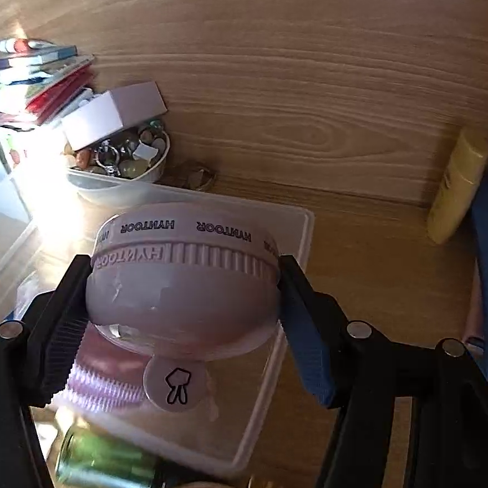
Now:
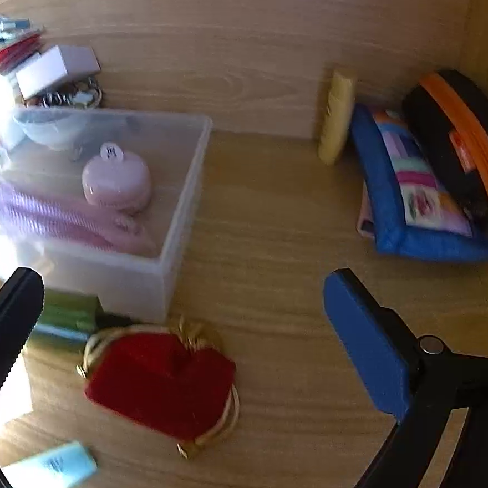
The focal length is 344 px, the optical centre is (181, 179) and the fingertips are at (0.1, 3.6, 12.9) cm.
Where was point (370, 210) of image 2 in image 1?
[481, 327]
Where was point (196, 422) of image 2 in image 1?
out of view
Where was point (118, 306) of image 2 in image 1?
[182, 460]
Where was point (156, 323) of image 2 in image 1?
[222, 480]
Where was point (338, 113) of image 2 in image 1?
[459, 189]
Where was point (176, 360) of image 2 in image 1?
out of view
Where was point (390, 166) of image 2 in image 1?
out of view
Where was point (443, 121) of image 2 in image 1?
out of view
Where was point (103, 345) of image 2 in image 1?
out of view
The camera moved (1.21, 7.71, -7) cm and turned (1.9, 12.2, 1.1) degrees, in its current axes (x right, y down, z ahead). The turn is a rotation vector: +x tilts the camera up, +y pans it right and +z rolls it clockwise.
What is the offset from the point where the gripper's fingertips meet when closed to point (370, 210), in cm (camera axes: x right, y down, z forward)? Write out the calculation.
Same point in image 1: (481, 327)
Lens distortion: too large to triangulate
Estimated depth ≈ 26.8 cm
Right of the camera ≈ 16.5 cm
Down from the camera ≈ 2.7 cm
From the fingertips = (right, down, depth) - fingertips = (16.5, 2.7, 26.8) - (0.1, 3.6, 12.9) = (16.4, -0.9, 13.9) cm
Would the fingertips close on that exact spot? no
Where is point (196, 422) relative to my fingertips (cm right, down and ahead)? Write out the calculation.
Same point in image 1: out of view, so can't triangulate
Estimated depth ≈ 15.8 cm
Right of the camera ≈ 0.8 cm
Down from the camera ≈ 13.7 cm
From the fingertips = (right, down, depth) - fingertips = (0.8, 13.7, 15.8) - (0.1, 3.6, 12.9) = (0.7, 10.1, 2.9) cm
Would the fingertips close on that exact spot? no
